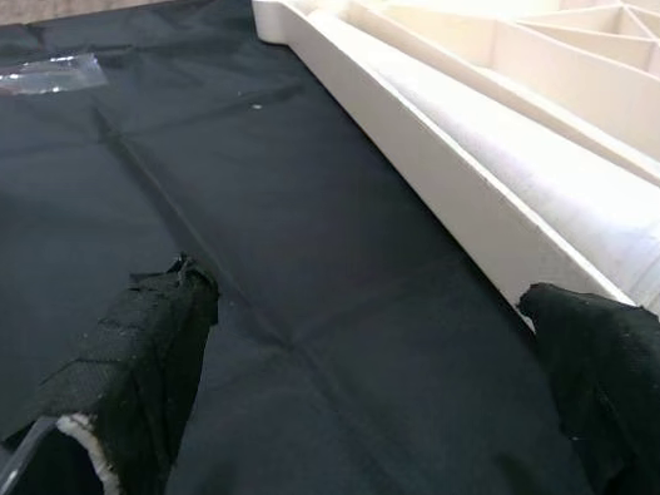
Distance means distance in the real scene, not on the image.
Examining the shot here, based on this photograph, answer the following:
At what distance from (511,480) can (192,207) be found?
0.163m

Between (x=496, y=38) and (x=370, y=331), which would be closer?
(x=370, y=331)

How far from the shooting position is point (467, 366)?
151mm

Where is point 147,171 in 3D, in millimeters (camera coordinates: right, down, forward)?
(-90, -37, 253)

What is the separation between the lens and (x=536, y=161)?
0.512 feet

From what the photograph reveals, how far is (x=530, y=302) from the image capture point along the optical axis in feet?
0.349

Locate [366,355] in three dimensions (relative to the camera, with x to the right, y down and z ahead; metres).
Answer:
(0.011, 0.033, 0.156)

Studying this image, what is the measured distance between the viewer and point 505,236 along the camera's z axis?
0.152m

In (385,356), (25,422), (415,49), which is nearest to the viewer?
(25,422)

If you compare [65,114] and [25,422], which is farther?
[65,114]

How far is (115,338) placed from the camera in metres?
0.070

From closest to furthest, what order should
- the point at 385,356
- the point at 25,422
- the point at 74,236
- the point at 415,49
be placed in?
the point at 25,422 → the point at 385,356 → the point at 74,236 → the point at 415,49

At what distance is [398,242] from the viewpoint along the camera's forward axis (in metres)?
0.198

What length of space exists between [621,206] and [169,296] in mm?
112

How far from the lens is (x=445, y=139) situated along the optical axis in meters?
0.179

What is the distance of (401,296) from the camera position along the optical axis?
0.174 metres

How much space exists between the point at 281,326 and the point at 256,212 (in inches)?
2.68

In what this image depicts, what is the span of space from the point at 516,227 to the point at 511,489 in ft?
0.223

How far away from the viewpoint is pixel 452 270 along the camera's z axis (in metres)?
0.183

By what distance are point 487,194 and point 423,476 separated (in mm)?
83

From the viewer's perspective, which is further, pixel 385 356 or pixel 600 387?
pixel 385 356

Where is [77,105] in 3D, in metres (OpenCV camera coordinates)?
(-0.160, -0.089, 0.324)

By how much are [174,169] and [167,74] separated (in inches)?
5.70
